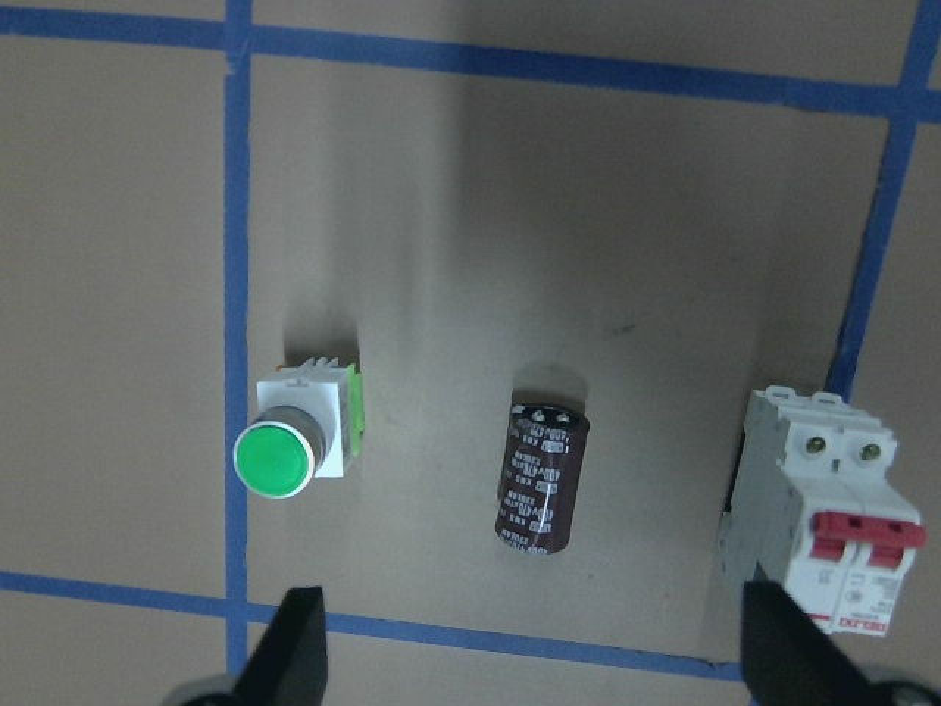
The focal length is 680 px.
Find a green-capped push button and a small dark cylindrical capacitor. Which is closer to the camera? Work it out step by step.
Green-capped push button: pixel (272, 459), depth ≈ 22.5 cm
Small dark cylindrical capacitor: pixel (547, 434), depth ≈ 25.1 cm
Depths: 22.5 < 25.1
Closer to the camera: green-capped push button
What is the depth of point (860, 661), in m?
0.298
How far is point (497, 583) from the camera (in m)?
0.301
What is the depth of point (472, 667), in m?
0.313
